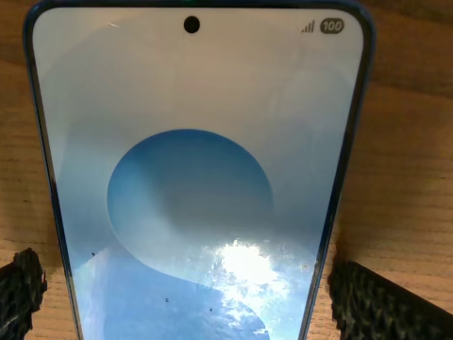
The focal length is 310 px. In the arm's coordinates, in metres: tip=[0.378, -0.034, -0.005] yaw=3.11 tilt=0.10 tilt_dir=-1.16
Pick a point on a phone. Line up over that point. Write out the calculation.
Phone: at (197, 93)
Going straight down, the gripper lands at: (183, 278)
Gap right in the picture ≈ 0.003 m
Gap up in the picture ≈ 0.057 m
Picture right, in the arm's axes = (cos(yaw), sin(yaw)) = (cos(3.11), sin(3.11)) = (-1.000, 0.032)
Picture up, in the arm's axes = (-sin(yaw), cos(yaw)) = (-0.032, -1.000)
Move = gap right × picture right + gap up × picture up = 0.003 × (-1.000, 0.032) + 0.057 × (-0.032, -1.000) = (-0.005, -0.057) m
Target = tip + move = (0.378, -0.034) + (-0.005, -0.057) = (0.373, -0.091) m
Length of the move = √((-0.005)² + (-0.057)²) = 0.057 m
Lined up before moving (within 0.02 m)? 0.057 ≥ 0.02, so no
